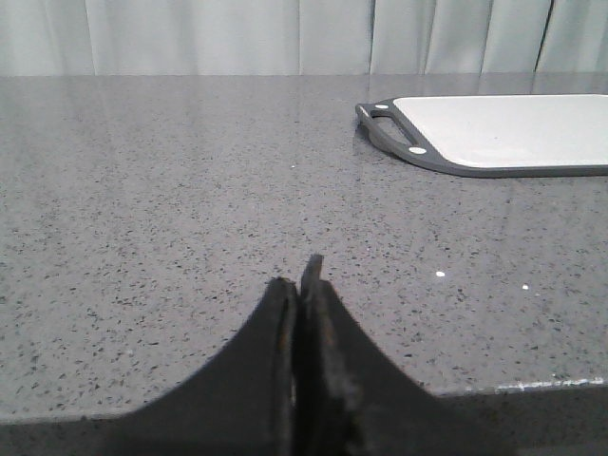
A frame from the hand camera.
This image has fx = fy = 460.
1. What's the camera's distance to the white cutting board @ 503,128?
47.6 cm
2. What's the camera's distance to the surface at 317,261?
13.4 cm
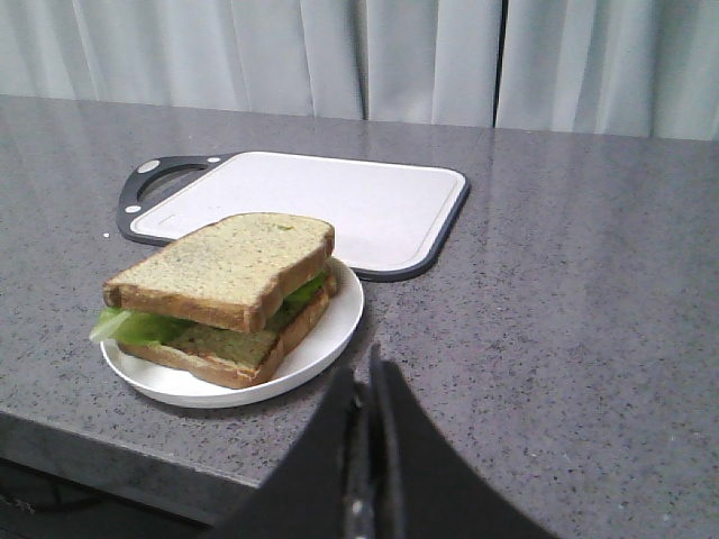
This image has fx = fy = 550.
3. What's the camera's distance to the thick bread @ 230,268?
35.5 cm
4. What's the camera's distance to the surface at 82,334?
41.5 cm
